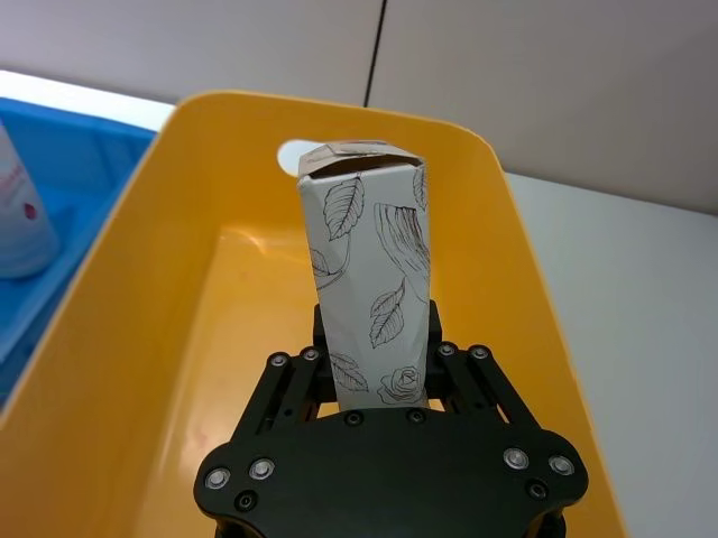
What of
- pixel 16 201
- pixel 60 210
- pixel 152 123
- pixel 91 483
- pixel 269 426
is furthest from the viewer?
pixel 152 123

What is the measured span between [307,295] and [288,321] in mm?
26

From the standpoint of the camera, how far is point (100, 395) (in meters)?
0.19

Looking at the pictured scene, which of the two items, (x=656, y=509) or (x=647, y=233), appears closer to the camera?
(x=656, y=509)

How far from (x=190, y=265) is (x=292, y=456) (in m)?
0.21

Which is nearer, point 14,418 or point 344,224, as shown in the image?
point 344,224

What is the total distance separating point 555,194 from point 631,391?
228 millimetres

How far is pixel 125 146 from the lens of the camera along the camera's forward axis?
31.8 cm

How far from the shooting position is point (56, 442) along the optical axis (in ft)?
0.52

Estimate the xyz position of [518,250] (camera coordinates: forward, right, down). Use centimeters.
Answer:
(23.7, 8.5, -0.9)

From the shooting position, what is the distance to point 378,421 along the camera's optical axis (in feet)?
0.39

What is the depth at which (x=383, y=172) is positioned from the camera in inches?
4.39

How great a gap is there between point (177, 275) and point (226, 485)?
0.620 feet

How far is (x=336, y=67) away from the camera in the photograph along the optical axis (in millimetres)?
429

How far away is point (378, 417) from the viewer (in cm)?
12.0

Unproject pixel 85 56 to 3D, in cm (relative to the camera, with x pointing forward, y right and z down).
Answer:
(44.5, -28.1, -21.6)

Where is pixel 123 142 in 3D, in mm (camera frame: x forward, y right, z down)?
(317, -172, -90)

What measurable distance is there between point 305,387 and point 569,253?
0.35 m

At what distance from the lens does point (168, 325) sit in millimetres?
258

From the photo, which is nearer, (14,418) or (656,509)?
(14,418)

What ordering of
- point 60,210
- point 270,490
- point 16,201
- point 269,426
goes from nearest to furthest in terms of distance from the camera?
point 270,490, point 269,426, point 16,201, point 60,210

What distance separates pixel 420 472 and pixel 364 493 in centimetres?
1.5

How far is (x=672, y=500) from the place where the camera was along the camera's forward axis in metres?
0.27
